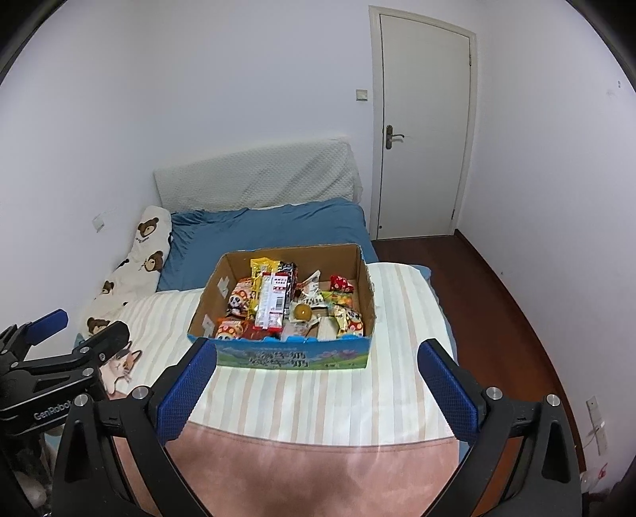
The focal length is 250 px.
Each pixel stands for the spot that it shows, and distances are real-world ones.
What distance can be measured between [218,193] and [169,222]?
0.425m

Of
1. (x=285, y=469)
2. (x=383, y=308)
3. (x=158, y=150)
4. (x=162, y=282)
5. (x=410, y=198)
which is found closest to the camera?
(x=285, y=469)

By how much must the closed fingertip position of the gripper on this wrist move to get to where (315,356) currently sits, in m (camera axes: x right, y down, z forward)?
(-0.003, 0.110, 0.267)

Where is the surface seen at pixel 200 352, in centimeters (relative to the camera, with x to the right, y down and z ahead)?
(-5.0, 3.6, 9.3)

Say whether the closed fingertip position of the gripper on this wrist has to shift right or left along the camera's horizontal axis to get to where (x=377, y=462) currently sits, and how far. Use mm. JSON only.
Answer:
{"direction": "right", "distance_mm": 98}

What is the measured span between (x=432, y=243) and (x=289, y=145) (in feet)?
4.865

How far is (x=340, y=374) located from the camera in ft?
1.384

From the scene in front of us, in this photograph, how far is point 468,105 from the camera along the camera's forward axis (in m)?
1.347

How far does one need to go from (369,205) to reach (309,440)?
184.8cm

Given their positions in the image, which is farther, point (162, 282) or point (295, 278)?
point (162, 282)

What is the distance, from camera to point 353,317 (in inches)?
17.58

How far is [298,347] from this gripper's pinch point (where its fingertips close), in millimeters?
266

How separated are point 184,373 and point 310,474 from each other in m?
0.363

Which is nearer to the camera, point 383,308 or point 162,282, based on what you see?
point 383,308

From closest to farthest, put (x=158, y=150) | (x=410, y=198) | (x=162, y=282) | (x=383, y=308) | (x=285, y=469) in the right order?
(x=285, y=469) < (x=383, y=308) < (x=162, y=282) < (x=158, y=150) < (x=410, y=198)

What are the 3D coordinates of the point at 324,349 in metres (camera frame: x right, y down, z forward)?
(0.013, 0.130, 0.382)

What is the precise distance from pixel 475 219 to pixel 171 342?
2.244 metres

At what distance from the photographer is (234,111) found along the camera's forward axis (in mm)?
1364

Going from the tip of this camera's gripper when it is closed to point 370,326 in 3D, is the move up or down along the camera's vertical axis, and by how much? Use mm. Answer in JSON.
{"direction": "down", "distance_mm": 63}

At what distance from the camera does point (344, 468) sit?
29.5 cm

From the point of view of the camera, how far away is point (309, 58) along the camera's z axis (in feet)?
3.817

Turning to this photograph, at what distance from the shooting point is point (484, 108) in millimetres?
1259

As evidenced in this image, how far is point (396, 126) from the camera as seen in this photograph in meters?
1.509

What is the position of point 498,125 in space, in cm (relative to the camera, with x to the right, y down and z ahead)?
(134.0, -106.0, 118.8)

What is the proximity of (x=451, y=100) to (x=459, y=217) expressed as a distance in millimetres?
1111

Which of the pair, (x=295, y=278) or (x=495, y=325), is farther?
(x=495, y=325)

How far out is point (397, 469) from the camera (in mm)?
280
